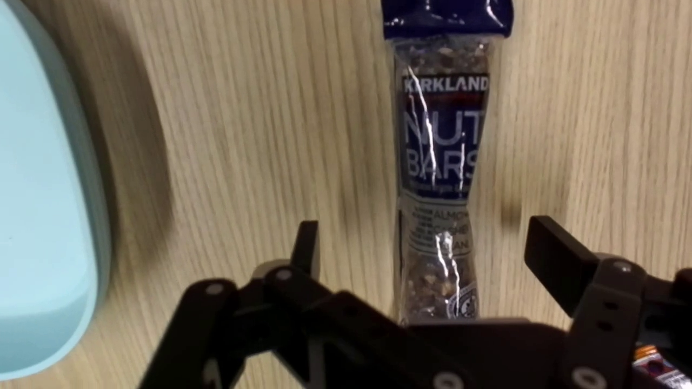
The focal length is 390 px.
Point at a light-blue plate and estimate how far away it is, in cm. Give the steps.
Position in the image: (44, 179)
Edges: (55, 46), (55, 362)
Span in pixels = 362 - 46 = 316 px
Real span: about 13.4 cm
Distance = focal length * real span / span in pixels = 390 * 13.4 / 316 = 16.5 cm
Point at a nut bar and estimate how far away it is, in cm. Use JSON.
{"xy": [440, 146], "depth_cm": 14.4}
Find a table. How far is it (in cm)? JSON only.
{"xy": [254, 119], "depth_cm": 16.7}
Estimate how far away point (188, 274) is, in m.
0.19
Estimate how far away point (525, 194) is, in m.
0.17
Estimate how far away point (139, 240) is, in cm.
18.7
